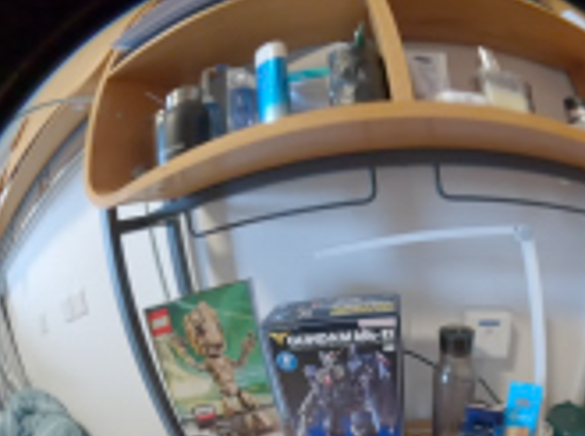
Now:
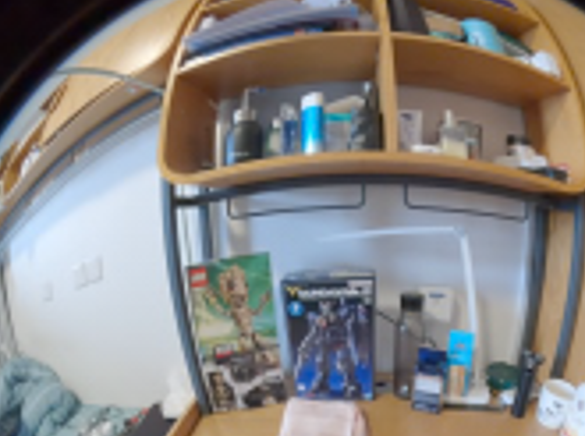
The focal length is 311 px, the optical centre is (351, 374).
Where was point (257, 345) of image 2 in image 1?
[245, 405]
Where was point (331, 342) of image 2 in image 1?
[341, 403]
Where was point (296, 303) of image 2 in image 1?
[286, 354]
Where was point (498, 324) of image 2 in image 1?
[564, 353]
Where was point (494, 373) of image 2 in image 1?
[558, 422]
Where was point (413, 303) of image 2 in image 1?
[456, 343]
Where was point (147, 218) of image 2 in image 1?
hidden
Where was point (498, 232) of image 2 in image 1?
[563, 230]
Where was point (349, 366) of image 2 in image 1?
[368, 432]
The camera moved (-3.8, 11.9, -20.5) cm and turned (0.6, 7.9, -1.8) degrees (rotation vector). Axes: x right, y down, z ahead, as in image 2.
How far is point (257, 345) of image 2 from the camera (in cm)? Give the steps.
In image 1: (245, 405)
Lens distortion: small
With the camera's turn undone = (245, 405) rotated by (-0.6, -7.9, 1.8) degrees = (193, 406)
Disparity in x = 193 - 257 = -64 px
Pixels from centre = 193 - 351 = -158 px
Depth = (focal length * move right - pixels from centre * move ahead) / disparity = (311 * (-3.8) - (-158) * (-20.5)) / (-64) = (-1181.8 - 3239) / (-64) = -4420.8 / (-64) = 69.1 cm
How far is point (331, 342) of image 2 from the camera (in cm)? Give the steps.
In image 1: (341, 403)
Lens distortion: small
With the camera's turn undone = (341, 403) rotated by (-0.6, -7.9, 1.8) degrees = (297, 406)
Disparity in y = 406 - 342 = 64 px
Pixels from centre = 406 - 374 = 32 px
Depth = (focal length * move down - pixels from centre * move ahead) / disparity = (311 * 11.9 - 32 * (-20.5)) / 64 = (3700.9 - (-656)) / 64 = 4356.9 / 64 = 68.1 cm
